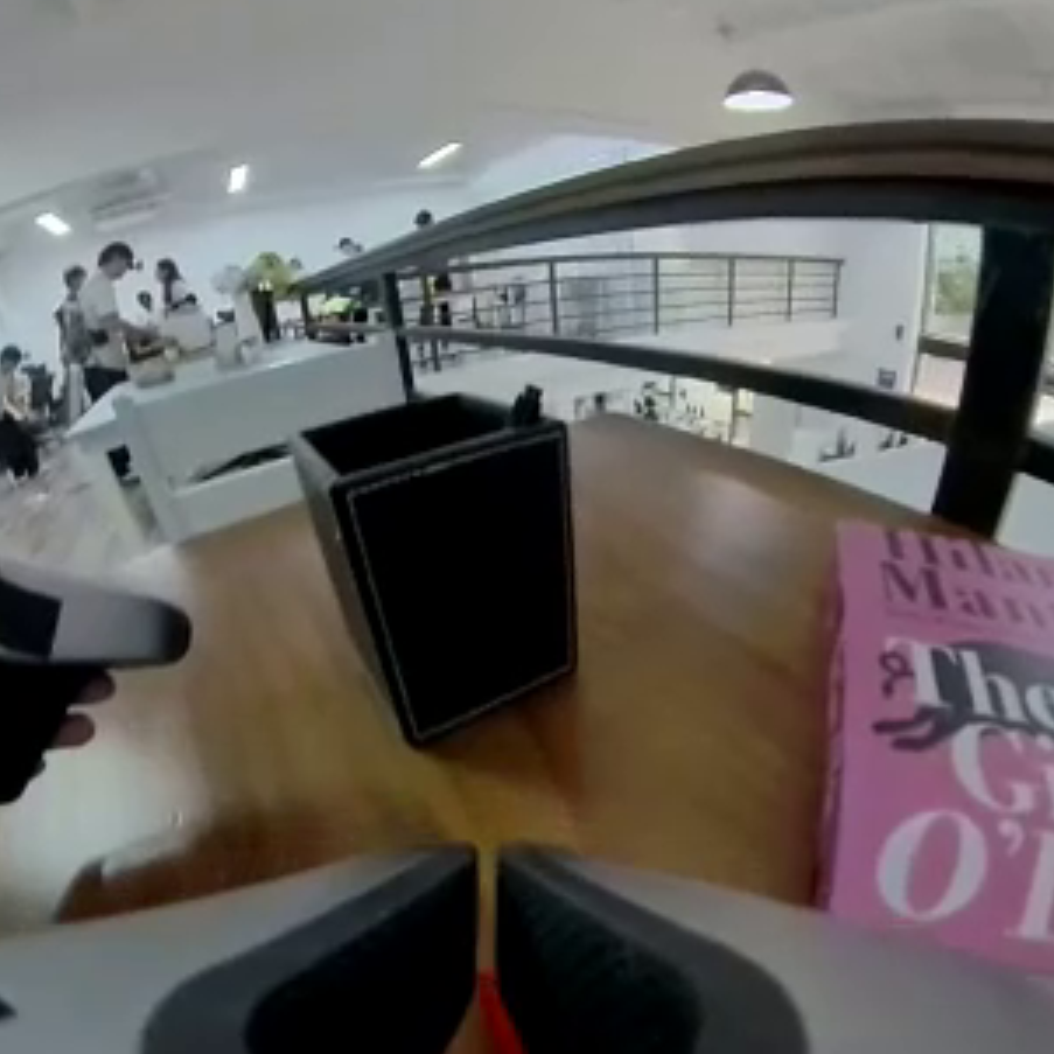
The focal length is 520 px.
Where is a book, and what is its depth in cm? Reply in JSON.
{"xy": [961, 684], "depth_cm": 15.7}
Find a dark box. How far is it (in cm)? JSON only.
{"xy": [439, 509], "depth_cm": 17.1}
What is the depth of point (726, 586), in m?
0.284
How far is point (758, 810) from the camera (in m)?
0.168
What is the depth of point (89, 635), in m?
0.147
